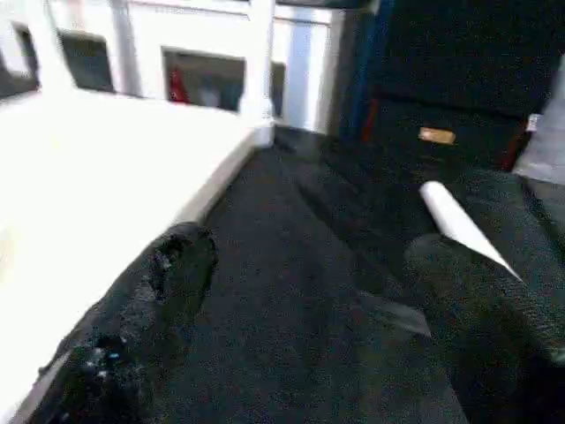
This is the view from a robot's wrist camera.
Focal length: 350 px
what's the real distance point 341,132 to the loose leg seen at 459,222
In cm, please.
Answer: 33.5
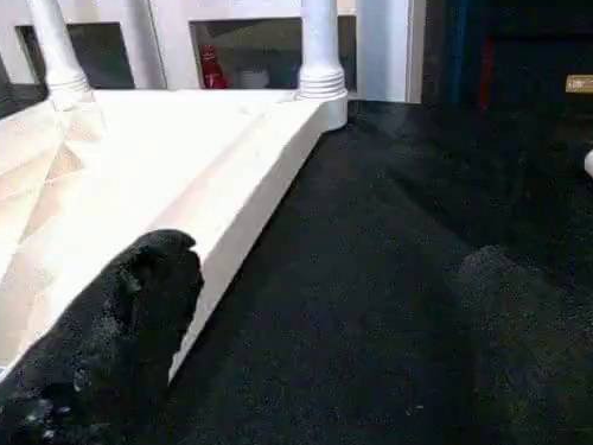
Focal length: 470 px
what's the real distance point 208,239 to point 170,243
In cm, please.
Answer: 21.1
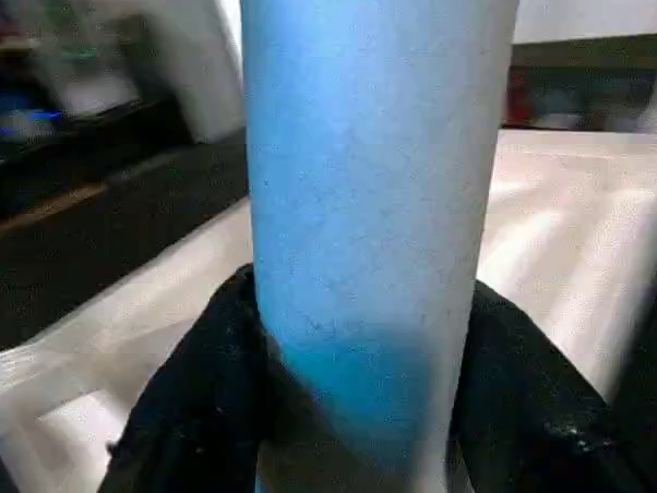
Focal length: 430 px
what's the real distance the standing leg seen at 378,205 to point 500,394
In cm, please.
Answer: 4.1
